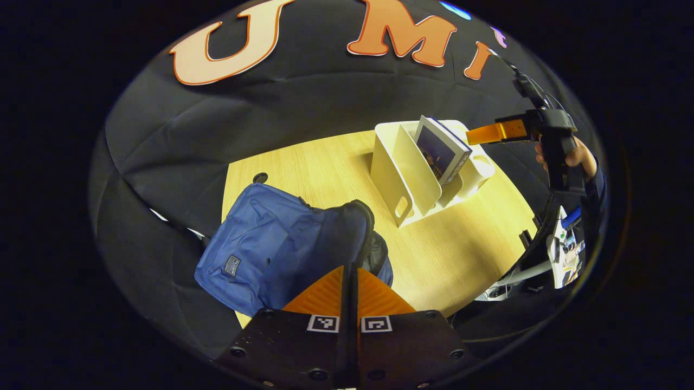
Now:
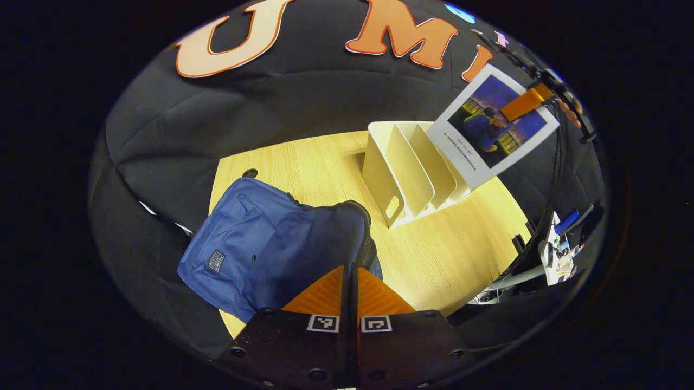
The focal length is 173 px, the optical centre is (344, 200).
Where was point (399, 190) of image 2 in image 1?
[407, 190]
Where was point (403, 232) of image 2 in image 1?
[412, 231]
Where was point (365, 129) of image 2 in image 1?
[372, 129]
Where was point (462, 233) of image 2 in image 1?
[469, 231]
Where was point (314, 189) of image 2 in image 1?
[324, 191]
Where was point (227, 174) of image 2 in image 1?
[238, 179]
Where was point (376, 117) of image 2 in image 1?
[381, 118]
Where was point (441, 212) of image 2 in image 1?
[449, 209]
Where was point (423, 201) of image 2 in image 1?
[431, 199]
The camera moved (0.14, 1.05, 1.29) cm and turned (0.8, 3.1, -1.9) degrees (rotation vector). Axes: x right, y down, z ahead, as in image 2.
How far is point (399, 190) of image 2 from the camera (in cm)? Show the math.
Same point in image 1: (407, 190)
Lens distortion: small
Without the rotation = (407, 190) rotated by (-0.8, -3.1, 1.9) degrees = (397, 194)
Shift in y = 194 - 190 = 4 px, too small to triangulate
Estimated depth ≈ 35.1 cm
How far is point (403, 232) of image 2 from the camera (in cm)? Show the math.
Same point in image 1: (412, 231)
Lens distortion: too large to triangulate
Estimated depth ≈ 43.6 cm
